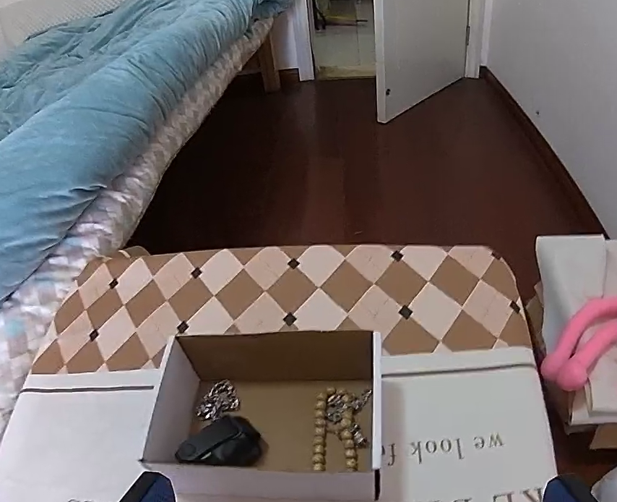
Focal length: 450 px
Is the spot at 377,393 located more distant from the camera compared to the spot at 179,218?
no
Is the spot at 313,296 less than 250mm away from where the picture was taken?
no
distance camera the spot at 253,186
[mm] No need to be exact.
about 1506mm
